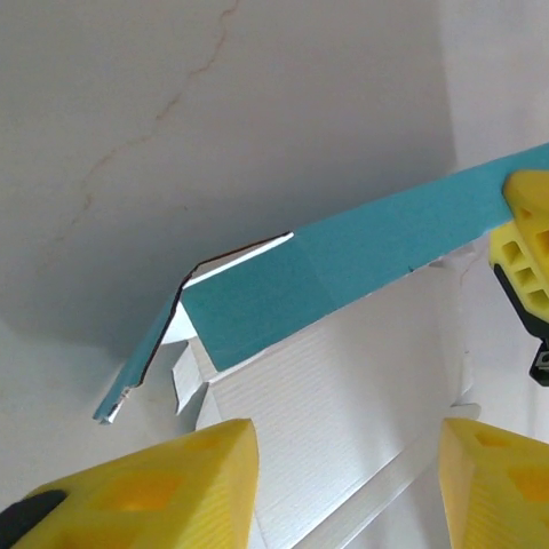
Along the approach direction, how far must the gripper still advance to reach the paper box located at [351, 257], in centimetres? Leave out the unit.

6.0

